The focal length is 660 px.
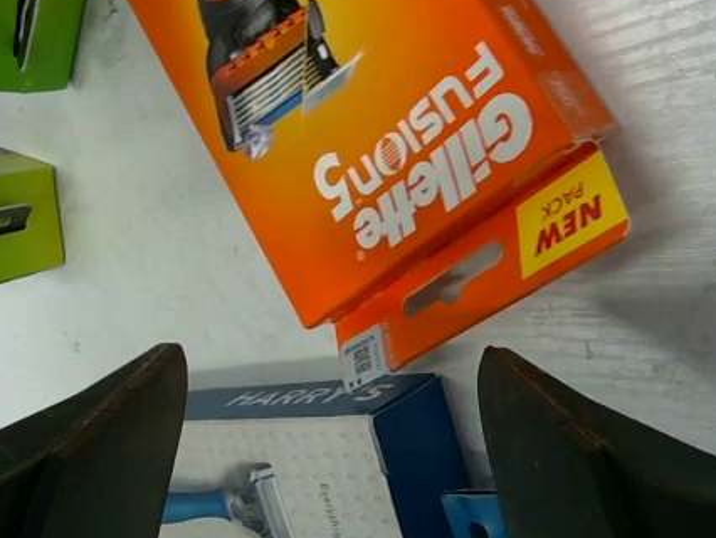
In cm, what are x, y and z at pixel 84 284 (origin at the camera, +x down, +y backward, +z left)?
(0.8, -34.0, 14.3)

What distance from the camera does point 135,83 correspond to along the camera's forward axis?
0.884ft

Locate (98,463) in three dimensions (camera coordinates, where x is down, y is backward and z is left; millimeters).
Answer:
(29, -97, 39)

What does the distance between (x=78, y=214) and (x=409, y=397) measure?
0.215 meters

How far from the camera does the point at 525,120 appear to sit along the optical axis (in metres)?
0.140

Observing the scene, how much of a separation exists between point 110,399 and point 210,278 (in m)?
0.164

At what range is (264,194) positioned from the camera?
19.9cm

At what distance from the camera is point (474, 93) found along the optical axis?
147mm

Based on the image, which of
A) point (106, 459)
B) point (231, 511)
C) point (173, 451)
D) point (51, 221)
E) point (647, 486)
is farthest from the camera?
point (51, 221)

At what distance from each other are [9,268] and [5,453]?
27.1 centimetres

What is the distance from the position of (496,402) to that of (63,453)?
0.083m

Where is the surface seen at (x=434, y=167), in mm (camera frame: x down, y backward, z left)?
(-24, -158, -18)

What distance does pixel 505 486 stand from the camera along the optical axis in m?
0.128

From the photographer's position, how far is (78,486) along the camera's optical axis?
0.090 meters

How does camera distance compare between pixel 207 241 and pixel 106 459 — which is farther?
pixel 207 241

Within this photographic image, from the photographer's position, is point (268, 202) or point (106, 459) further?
point (268, 202)

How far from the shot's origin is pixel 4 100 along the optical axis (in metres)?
0.349

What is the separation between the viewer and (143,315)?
0.309 meters

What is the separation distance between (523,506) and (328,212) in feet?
0.319

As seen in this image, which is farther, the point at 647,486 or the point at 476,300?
the point at 476,300

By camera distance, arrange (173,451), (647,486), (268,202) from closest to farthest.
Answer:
(647,486) < (173,451) < (268,202)

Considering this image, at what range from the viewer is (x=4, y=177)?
310 mm

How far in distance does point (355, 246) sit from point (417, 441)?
59 mm
